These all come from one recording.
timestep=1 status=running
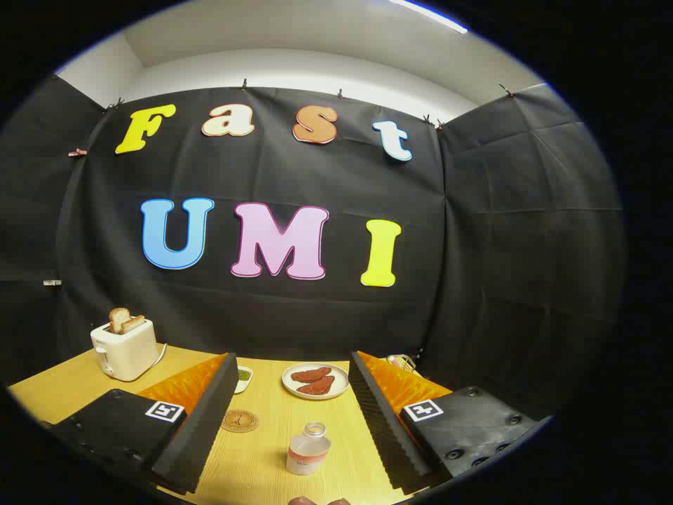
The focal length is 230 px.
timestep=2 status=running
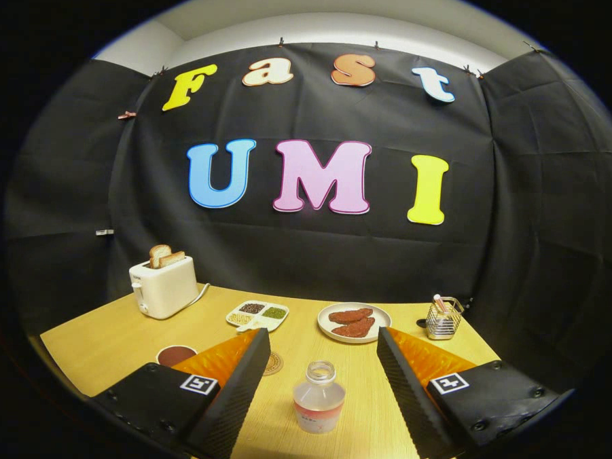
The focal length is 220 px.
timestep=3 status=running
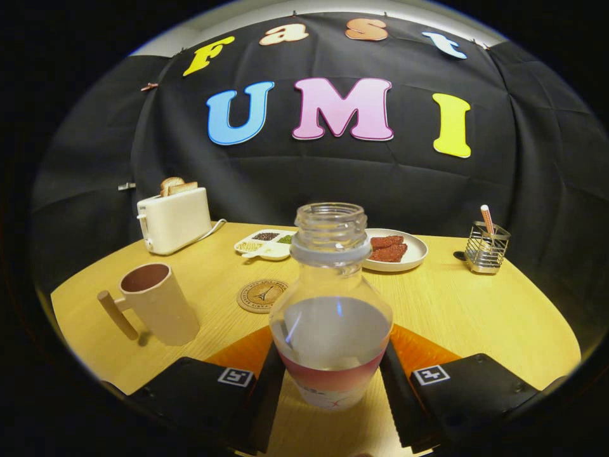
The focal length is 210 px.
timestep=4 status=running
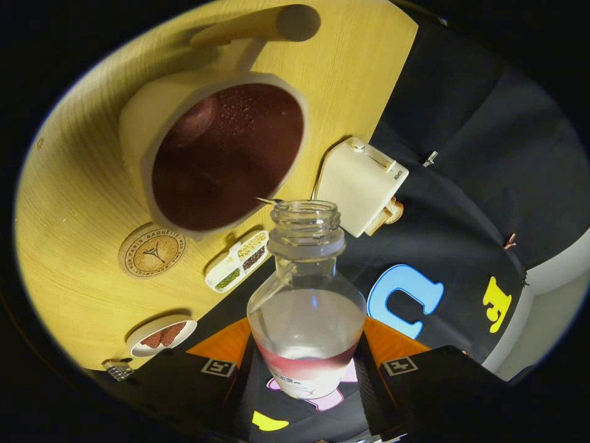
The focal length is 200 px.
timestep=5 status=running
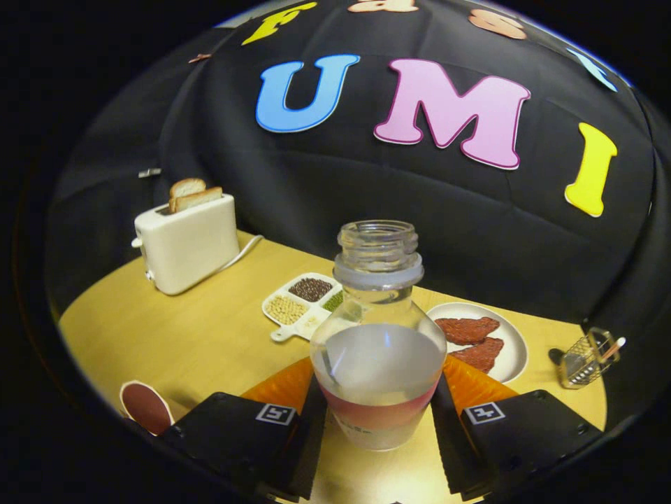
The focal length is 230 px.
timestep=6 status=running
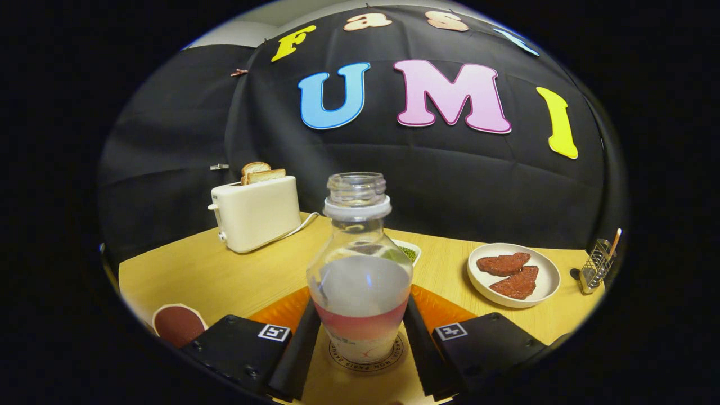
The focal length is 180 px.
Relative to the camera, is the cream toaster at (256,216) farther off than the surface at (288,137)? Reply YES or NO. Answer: NO.
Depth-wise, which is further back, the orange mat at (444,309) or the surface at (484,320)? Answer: orange mat at (444,309)
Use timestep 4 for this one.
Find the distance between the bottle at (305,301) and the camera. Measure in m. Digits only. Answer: 0.085
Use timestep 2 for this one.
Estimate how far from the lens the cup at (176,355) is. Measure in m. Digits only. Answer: 0.254
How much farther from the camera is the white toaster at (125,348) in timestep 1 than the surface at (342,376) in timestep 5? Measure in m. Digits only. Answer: 0.248
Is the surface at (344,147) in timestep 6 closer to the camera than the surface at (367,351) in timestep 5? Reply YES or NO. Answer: NO.
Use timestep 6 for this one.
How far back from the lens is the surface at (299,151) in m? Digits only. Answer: 0.632
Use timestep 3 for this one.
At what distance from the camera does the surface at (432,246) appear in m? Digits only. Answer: 0.453
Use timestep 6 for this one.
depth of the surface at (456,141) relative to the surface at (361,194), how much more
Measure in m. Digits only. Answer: 0.343
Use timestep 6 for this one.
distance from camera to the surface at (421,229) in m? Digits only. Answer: 0.535
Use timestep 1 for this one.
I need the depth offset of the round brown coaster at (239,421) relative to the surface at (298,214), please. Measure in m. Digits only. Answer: -0.491
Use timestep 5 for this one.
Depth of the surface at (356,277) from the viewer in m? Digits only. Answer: 0.082
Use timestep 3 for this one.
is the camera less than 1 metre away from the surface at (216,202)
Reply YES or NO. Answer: YES.
